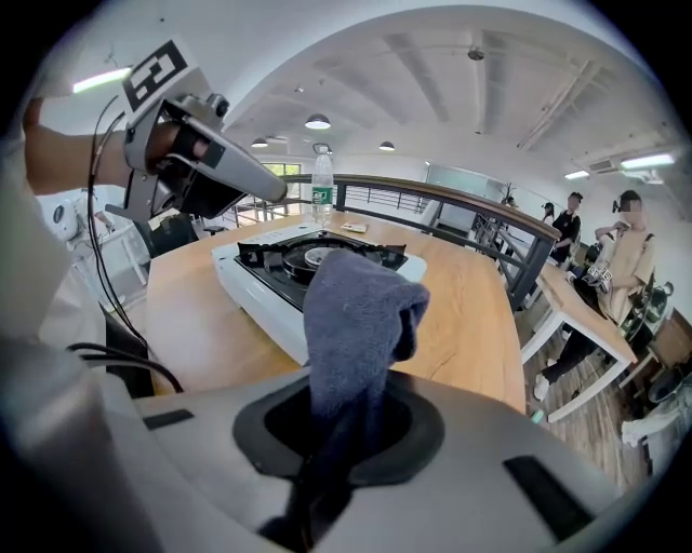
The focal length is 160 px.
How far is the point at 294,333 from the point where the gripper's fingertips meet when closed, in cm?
5.5

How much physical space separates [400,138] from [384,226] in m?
5.65

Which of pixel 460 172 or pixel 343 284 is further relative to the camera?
pixel 460 172

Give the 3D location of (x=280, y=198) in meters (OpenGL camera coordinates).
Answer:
(-0.059, 0.077, -0.133)

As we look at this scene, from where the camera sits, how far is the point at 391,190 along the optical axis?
857mm

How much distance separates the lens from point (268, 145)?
4162mm

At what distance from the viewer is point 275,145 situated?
14.033 feet

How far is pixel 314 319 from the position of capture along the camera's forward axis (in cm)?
9.0

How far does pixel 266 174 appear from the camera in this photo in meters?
0.11

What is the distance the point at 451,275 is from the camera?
412mm

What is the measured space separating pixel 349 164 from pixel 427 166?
290.5cm

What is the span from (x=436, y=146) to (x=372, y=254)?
594.9 centimetres

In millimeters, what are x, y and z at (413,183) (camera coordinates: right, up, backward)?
(367, 538, -760)

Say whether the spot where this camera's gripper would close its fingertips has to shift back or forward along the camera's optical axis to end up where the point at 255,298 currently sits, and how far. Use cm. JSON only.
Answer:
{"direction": "forward", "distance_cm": 6.5}

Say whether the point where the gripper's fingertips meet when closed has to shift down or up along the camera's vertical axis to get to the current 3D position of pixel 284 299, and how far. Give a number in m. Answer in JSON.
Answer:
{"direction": "up", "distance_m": 0.034}

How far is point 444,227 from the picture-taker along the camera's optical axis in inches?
187.88

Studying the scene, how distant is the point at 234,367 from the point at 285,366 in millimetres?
68

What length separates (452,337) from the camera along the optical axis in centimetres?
23.4

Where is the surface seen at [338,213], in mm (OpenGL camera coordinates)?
(-39, 422, -942)

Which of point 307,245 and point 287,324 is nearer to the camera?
point 287,324

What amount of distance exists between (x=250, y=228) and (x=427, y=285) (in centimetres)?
71.0

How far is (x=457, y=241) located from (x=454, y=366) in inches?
31.73

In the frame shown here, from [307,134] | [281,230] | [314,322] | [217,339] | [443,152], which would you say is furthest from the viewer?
[307,134]

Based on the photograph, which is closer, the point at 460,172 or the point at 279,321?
the point at 279,321

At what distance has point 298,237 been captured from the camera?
322 millimetres

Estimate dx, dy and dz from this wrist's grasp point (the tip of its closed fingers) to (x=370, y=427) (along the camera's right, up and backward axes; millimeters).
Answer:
(20, -23, 38)

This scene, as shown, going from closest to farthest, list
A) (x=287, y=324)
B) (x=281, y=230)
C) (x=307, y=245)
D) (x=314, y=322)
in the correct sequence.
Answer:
1. (x=314, y=322)
2. (x=287, y=324)
3. (x=307, y=245)
4. (x=281, y=230)
